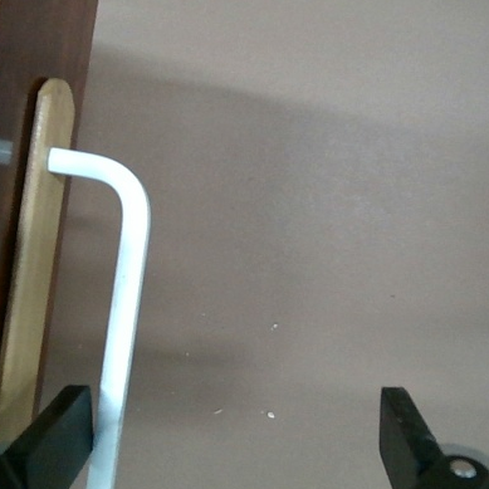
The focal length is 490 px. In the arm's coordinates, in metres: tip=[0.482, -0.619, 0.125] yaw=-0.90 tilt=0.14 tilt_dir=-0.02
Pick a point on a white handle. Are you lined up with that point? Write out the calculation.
White handle: at (67, 161)
Going straight down, the gripper lands at: (232, 334)
Offset right in the image ≈ -0.047 m
Offset up in the image ≈ 0.082 m
Image right, in the arm's axes = (cos(yaw), sin(yaw)) = (cos(-0.90), sin(-0.90)) = (0.622, -0.783)
Image up, in the arm's axes = (-sin(yaw), cos(yaw)) = (0.783, 0.622)
Move = offset right × image right + offset up × image up = -0.047 × (0.622, -0.783) + 0.082 × (0.783, 0.622) = (0.035, 0.088) m
Goal = tip + move = (0.482, -0.619) + (0.035, 0.088) = (0.517, -0.531) m
Length of the move = √(0.035² + 0.088²) = 0.095 m
Lined up (within 0.02 m)? 0.095 ≥ 0.02, so no
